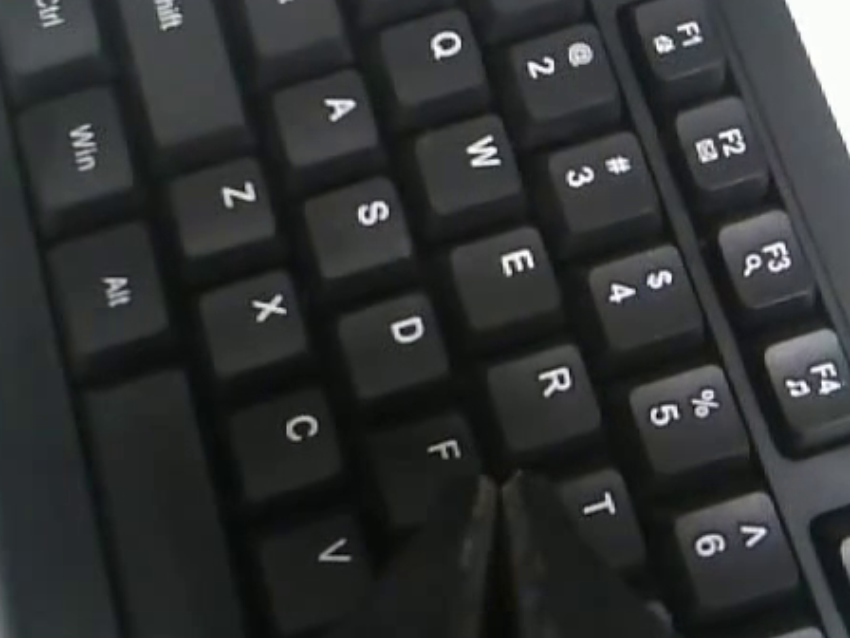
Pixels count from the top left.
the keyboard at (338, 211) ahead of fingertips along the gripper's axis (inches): 1.5
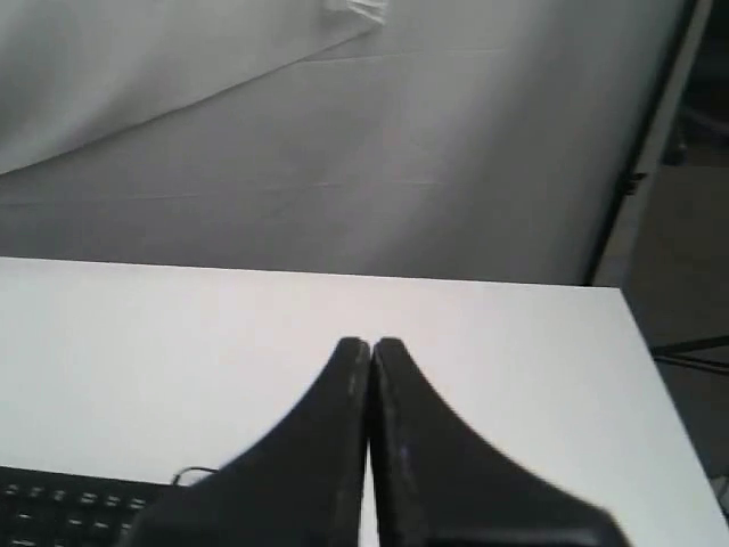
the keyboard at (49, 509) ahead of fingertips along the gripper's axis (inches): 8.7
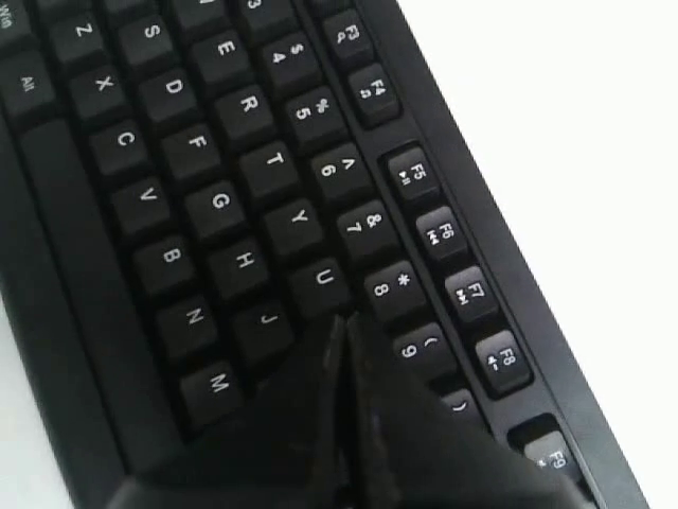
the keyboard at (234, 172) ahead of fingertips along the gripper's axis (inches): 1.9
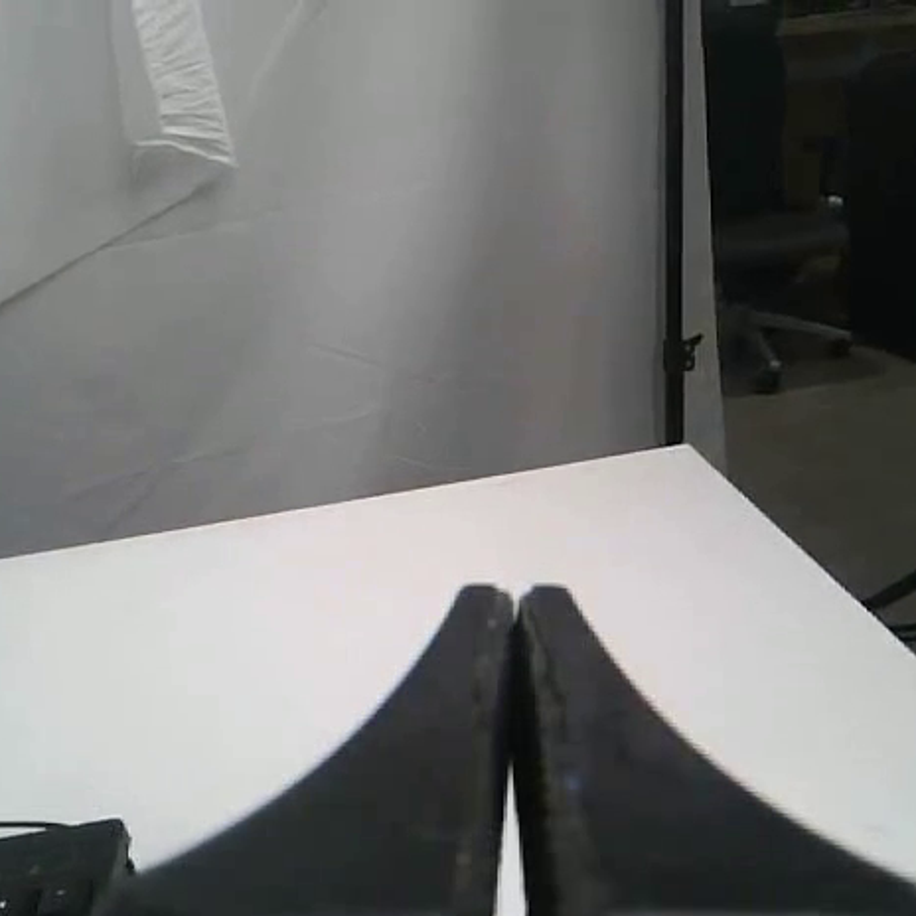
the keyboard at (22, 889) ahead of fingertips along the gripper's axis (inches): 6.2
